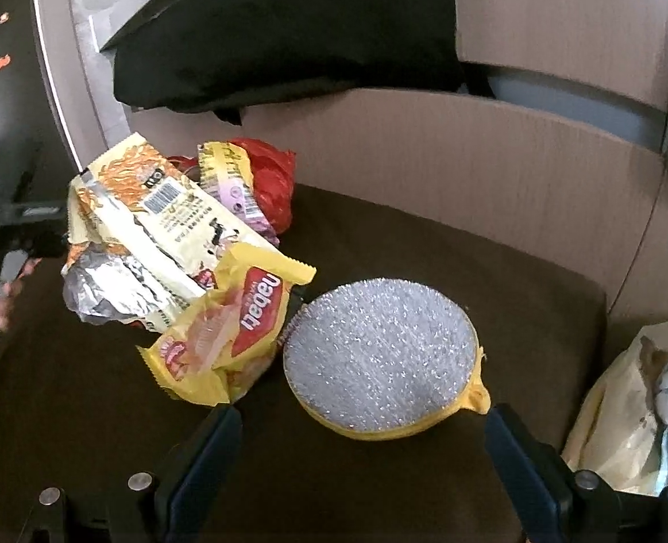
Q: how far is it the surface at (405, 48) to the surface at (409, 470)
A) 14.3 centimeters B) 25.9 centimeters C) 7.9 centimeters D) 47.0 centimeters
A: B
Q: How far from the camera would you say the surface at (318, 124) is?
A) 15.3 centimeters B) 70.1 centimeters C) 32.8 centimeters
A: C
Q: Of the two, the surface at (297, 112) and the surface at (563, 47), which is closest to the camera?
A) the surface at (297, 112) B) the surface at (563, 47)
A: B
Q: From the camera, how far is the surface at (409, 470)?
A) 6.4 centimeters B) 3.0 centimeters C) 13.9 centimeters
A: C
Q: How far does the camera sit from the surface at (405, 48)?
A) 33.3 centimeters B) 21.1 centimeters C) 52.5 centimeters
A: B
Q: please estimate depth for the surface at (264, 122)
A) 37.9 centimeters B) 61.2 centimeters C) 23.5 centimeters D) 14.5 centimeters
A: A
